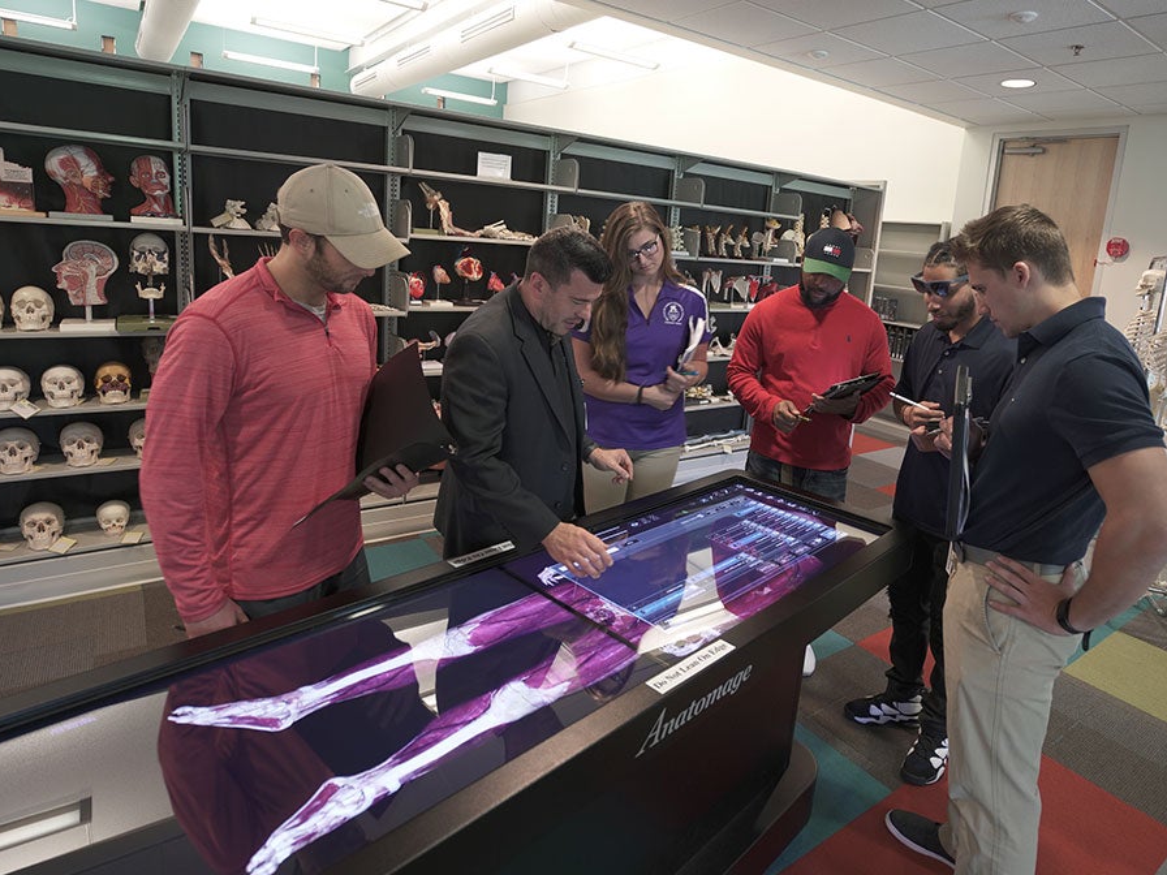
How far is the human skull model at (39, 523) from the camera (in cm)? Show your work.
Edge pixels: (42, 501), (42, 550)
Actual size ~ 22.6 cm
Size in pixels = 550 - 501 = 49 px
Focal length ~ 770 px
Distance from the camera = focal length * actual size / size in pixels = 770 * 22.6 / 49 = 355.1 cm
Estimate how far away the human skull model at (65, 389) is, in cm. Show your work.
Edge pixels: (40, 386), (85, 386)
Actual size ~ 20.9 cm
Size in pixels = 85 - 40 = 45 px
Distance from the camera = focal length * actual size / size in pixels = 770 * 20.9 / 45 = 357.6 cm
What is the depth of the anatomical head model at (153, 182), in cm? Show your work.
Edge pixels: (152, 154), (152, 217)
Actual size ~ 29.6 cm
Size in pixels = 217 - 154 = 63 px
Distance from the camera = focal length * actual size / size in pixels = 770 * 29.6 / 63 = 361.8 cm
